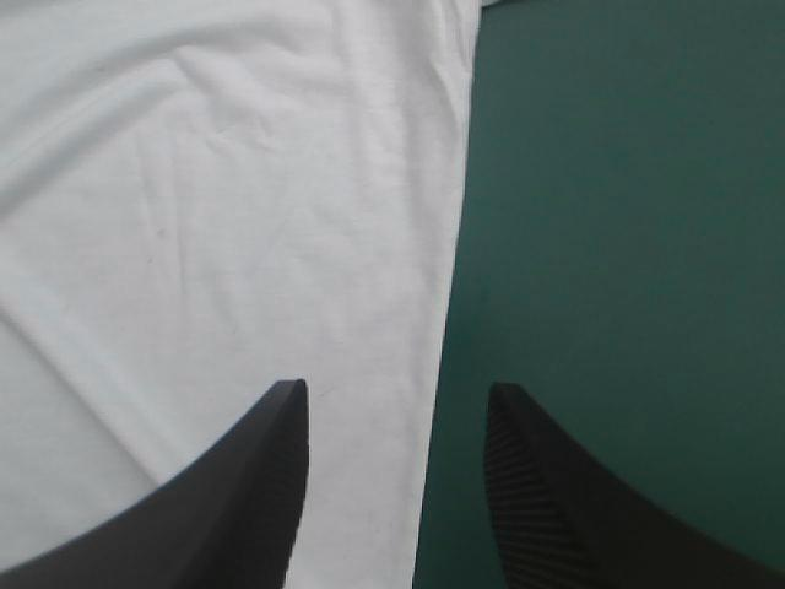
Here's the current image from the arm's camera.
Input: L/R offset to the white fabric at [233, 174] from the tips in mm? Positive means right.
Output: -81
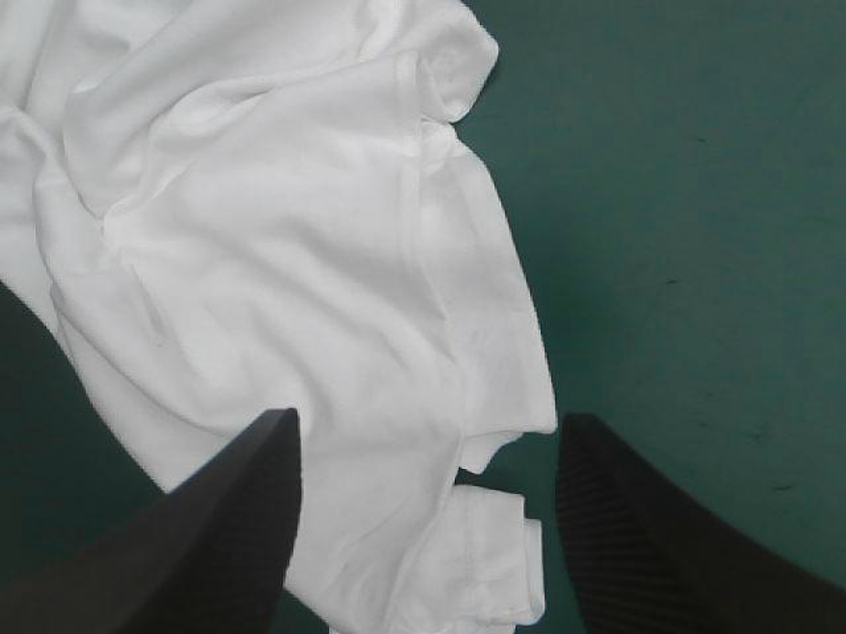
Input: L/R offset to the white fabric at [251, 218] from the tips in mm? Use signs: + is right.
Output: -71
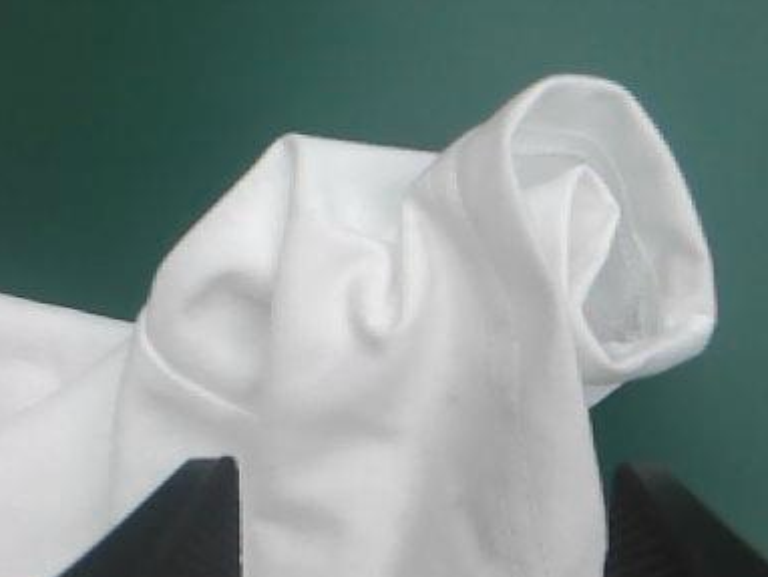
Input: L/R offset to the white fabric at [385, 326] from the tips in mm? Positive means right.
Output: -7
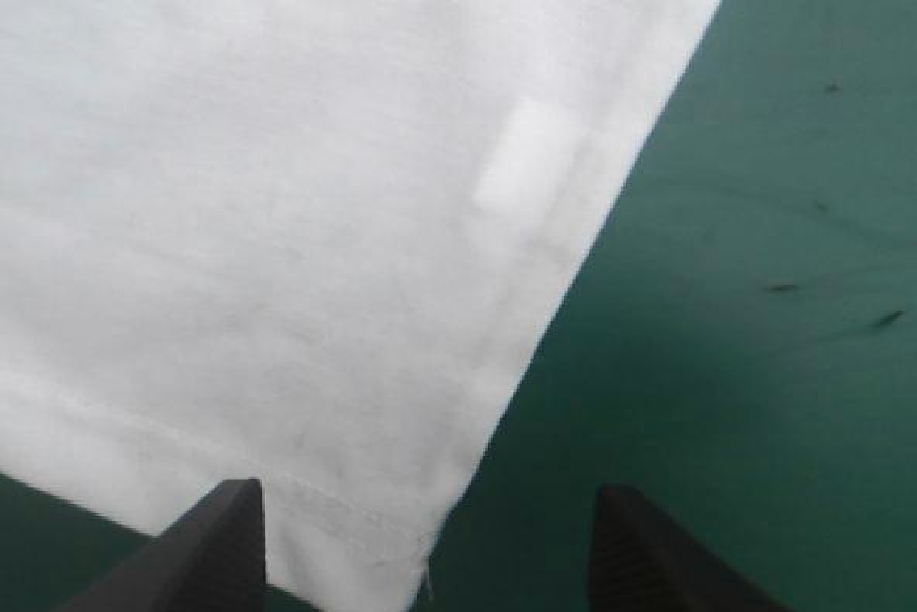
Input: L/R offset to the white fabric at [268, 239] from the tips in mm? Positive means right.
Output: -29
